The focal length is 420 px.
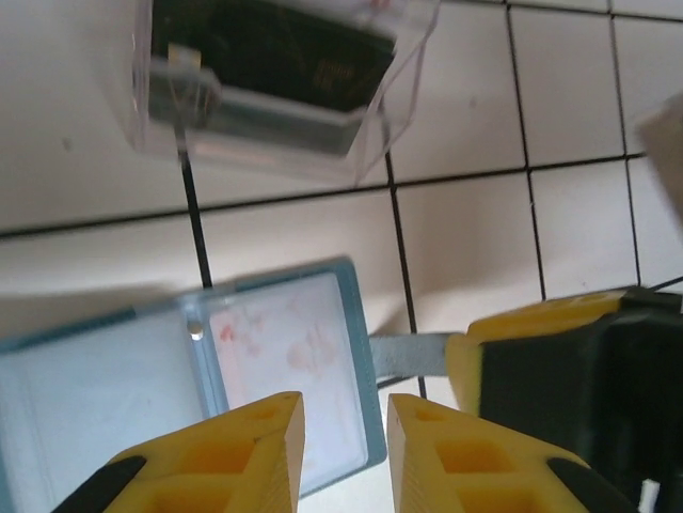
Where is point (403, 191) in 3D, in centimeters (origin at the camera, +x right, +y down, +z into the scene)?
(3.4, -3.5, 22.3)

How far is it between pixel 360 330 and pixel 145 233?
107mm

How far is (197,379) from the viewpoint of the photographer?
0.179 meters

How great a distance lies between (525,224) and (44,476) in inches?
10.57

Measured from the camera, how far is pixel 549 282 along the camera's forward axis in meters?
0.269

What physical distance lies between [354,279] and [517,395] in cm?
9.7

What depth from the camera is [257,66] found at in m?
0.159

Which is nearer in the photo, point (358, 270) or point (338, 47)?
point (338, 47)

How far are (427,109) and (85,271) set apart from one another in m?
0.182

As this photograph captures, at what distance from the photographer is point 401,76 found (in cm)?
22.2

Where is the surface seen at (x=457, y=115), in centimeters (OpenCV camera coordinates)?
(6.7, -8.1, 23.8)

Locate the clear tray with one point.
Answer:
(406, 64)

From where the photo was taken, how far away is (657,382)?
0.363 feet

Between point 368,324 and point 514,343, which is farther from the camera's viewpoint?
point 368,324

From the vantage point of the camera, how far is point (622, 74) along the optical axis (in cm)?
29.9

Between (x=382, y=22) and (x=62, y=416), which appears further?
(x=382, y=22)

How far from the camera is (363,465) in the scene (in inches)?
8.25

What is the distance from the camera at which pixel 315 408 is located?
0.644 feet
